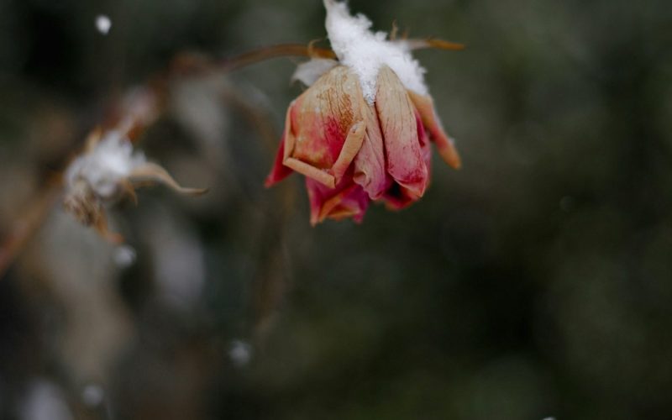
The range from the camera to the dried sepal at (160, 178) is 9 inches.
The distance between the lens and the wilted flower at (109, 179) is 9 inches.
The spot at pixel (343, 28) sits 9 inches from the camera.
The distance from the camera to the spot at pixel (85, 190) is 9 inches.
